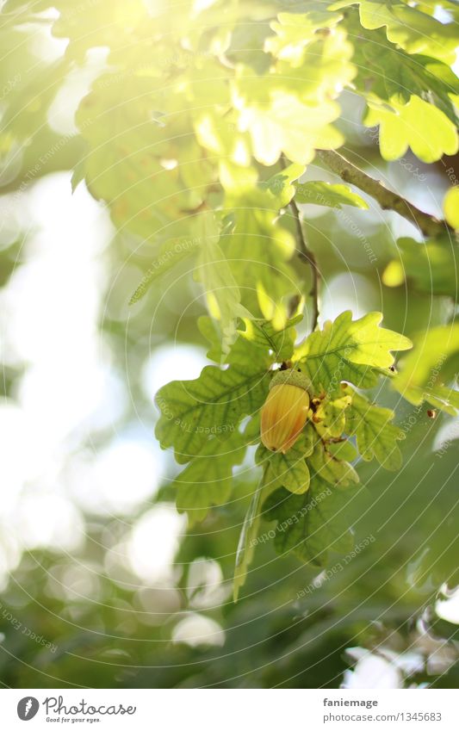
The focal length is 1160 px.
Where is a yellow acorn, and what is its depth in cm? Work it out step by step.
Pixel: (285, 410)
Edge pixels: (275, 451), (294, 370)
Size in the image = √((294 - 275)² + (451 - 370)²) = 83 px
Actual size ≈ 2.7 cm
Depth = focal length × actual size / size in the image = 1160 × 2.7 / 83 = 37.7 cm
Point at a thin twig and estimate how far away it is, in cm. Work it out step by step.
Pixel: (307, 257)
Edge pixels: (282, 157), (315, 327)
Size in the image = √((315 - 282)² + (327 - 157)²) = 173 px
Actual size ≈ 6.5 cm
Depth = focal length × actual size / size in the image = 1160 × 6.5 / 173 = 43.6 cm
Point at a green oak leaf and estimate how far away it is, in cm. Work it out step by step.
Pixel: (259, 246)
Edge pixels: (237, 169), (278, 329)
Size in the image = √((278 - 237)² + (329 - 169)²) = 165 px
Actual size ≈ 5.8 cm
Depth = focal length × actual size / size in the image = 1160 × 5.8 / 165 = 40.8 cm
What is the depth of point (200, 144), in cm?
40.7
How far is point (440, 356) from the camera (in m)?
0.43
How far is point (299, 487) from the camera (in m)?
0.38
